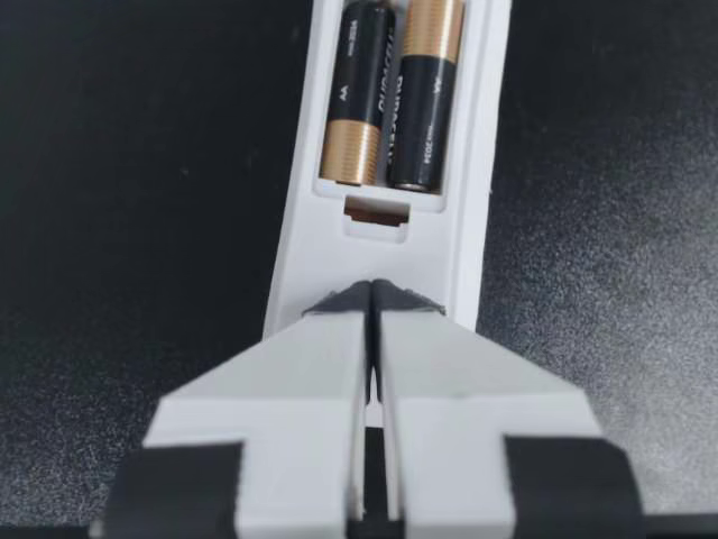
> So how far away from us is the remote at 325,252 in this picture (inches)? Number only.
7.3
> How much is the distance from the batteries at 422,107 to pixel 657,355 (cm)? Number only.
10.7
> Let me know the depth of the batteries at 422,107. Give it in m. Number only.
0.190
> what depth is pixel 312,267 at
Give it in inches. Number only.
7.3
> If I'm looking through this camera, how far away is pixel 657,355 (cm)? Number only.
22.1
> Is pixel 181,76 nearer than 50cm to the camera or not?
yes
